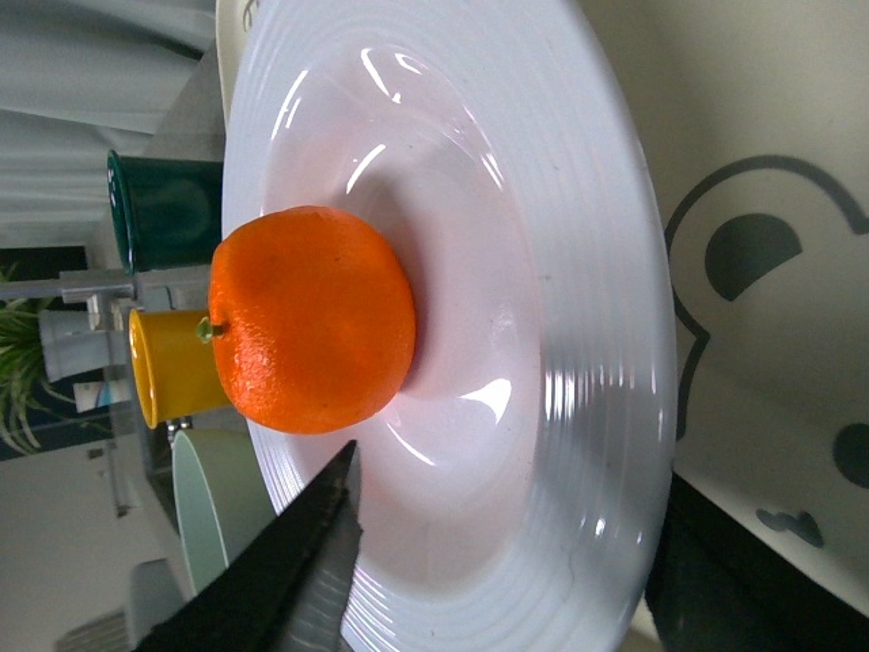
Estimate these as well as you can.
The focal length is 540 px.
Query: Should the hand be moved left or right to match up with the plate seen at (557, 465)? Tell me briefly.
Result: Right, as far as I can tell.
Query: Where does the orange seen at (312, 315) sit, left or right, with respect to the gripper? Tell me briefly.
Result: Looks like left.
Query: Along the tool's pointing axis, how far past the tip is the orange seen at (312, 315), in centimeters? Tell me briefly.
Result: Roughly 5.9cm ahead of the tips.
